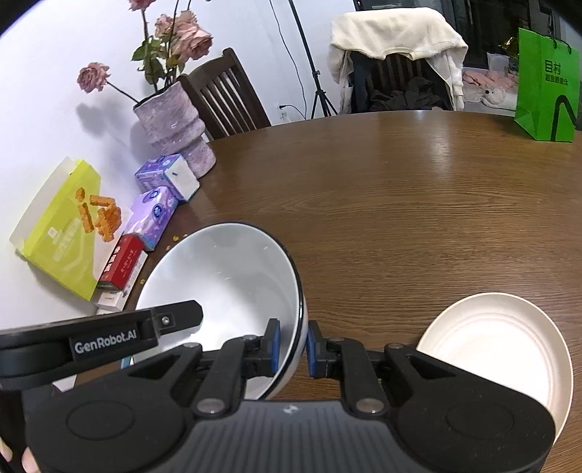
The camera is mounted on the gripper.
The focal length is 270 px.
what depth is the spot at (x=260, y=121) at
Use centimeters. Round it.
111cm
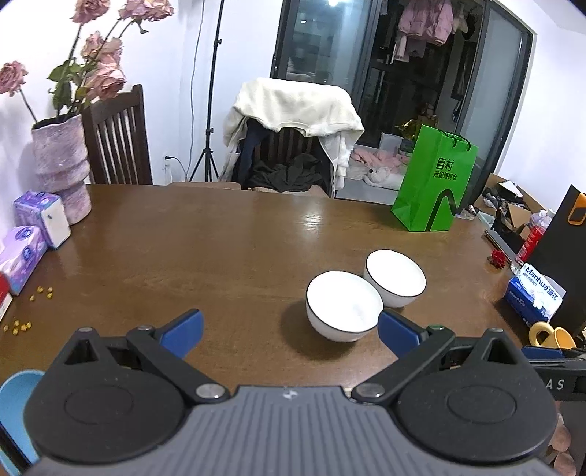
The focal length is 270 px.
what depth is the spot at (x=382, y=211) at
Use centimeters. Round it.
76cm
